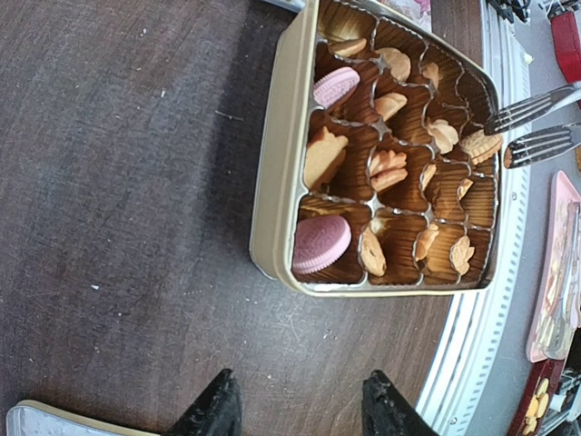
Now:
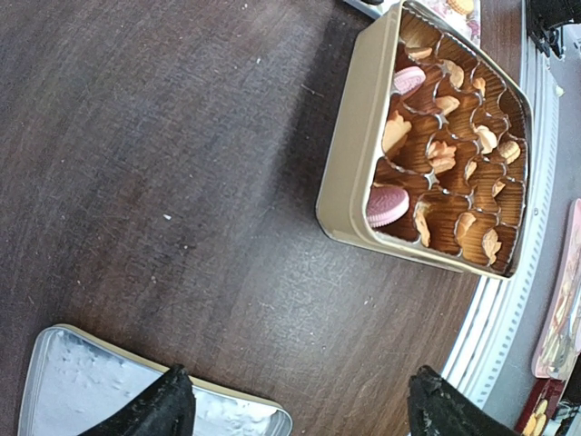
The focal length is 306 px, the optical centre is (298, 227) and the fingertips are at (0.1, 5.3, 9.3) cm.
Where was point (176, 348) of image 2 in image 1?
[135, 409]
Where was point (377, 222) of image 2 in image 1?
[312, 268]
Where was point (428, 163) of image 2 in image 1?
[370, 183]
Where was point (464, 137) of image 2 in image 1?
[415, 141]
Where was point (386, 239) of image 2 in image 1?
[321, 290]
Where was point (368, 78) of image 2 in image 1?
[286, 94]
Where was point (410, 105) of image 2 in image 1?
[343, 115]
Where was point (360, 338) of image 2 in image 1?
[325, 371]
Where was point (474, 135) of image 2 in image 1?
[427, 137]
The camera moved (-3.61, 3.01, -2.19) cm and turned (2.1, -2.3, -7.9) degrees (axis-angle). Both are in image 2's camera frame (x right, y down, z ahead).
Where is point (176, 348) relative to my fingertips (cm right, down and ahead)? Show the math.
In image 1: (135, 409)
Lens distortion: too large to triangulate
Depth ≈ 17.7 cm
Right of the camera ≈ -7.9 cm
Down from the camera ≈ 7.8 cm
Offset = (right, down, depth) - fingertips = (-7.9, 7.8, 17.7) - (0.1, 5.3, 9.3) = (-8.0, 2.5, 8.4) cm
Would the fingertips close on that exact spot? no
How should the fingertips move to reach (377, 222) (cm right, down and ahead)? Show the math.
In image 1: (312, 268)
Lens distortion: small
Corrected for the turn = (312, 268) rotated by (-2.1, 2.3, 7.9) degrees = (318, 282)
Parallax in y = 282 - 222 = 60 px
Pixels from centre = 282 - 227 = 55 px
Depth = (focal length · move down - pixels from centre · move ahead) / parallax = (306 · 3.01 - 55 · (-2.19)) / 60 = (921.06 - (-120.45)) / 60 = 1041.51 / 60 = 17.4 cm
Right of the camera = (x - centre x) · depth / focal length = (377 - 298) · 17.4 / 306 = 4.5 cm
Down from the camera = (y - centre y) · depth / focal length = (222 - 227) · 17.4 / 306 = -0.3 cm
Offset = (right, down, depth) - fingertips = (4.5, -0.3, 17.4) - (0.1, 5.3, 9.3) = (4.4, -5.6, 8.1) cm
Would the fingertips close on that exact spot? no
